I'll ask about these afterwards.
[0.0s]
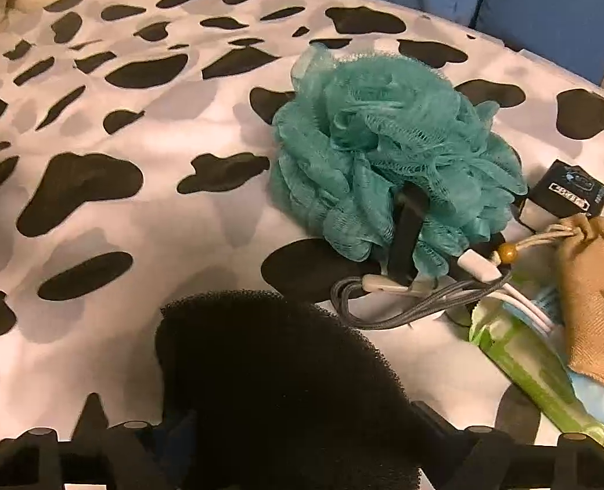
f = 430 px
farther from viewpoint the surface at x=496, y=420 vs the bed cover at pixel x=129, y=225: The bed cover at pixel x=129, y=225.
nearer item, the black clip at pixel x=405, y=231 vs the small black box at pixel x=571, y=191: The black clip.
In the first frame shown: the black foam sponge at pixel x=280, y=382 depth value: 4.7 in.
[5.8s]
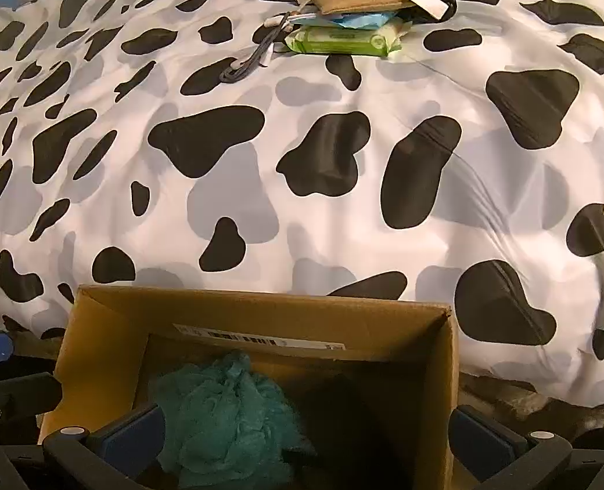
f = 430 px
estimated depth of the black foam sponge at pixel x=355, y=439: 11.6 in.
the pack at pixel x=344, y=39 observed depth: 13.8 in.
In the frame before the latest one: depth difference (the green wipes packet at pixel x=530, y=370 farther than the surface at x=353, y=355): 2.1 in.
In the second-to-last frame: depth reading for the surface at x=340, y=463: 4.3 in.
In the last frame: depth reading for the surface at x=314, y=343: 11.0 in.
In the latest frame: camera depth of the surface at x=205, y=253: 12.4 in.
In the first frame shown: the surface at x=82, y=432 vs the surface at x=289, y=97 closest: The surface at x=82, y=432.
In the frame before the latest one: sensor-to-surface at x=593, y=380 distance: 5.8 in.
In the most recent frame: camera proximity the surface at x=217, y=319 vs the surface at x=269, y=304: The surface at x=269, y=304.
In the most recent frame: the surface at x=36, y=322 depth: 16.6 in.
